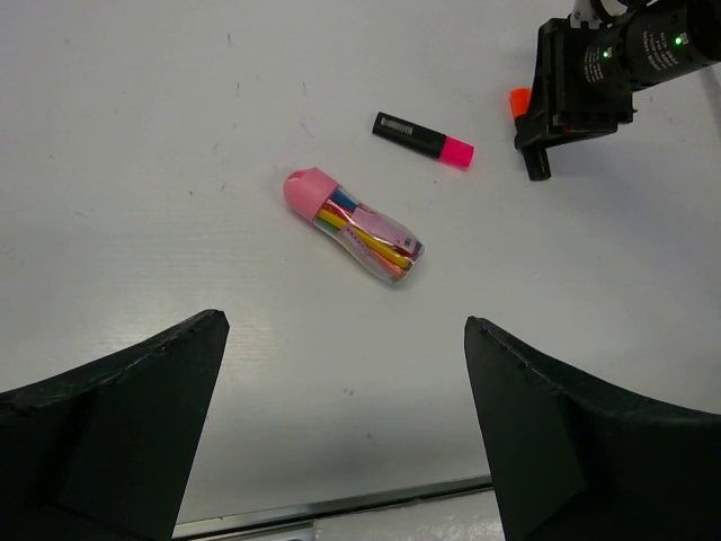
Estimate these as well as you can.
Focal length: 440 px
**Question:** the depth at the surface at (453, 46), in cm? Digits only.
**Answer:** 49.3

**Question:** What is the distance between the camera and the surface at (421, 417), in cm? Digits only.
**Answer:** 38.6

**Question:** What distance is the packet near (354, 229) from the camera at, in cm? Digits only.
**Answer:** 37.2

**Question:** If you stretched a string from the surface at (421, 417) straight to the packet near (354, 229), how long would it be, in cm? Digits only.
**Answer:** 17.3

**Question:** Where along the depth axis is the surface at (571, 165), counting from the camera, in cm? Digits only.
**Answer:** 49.3

**Question:** Find the distance between the surface at (121, 214) and the camera. [cm] Digits only.
**Answer:** 36.7

**Question:** For this image, determine the depth of the surface at (255, 45). [cm] Digits only.
**Answer:** 43.5

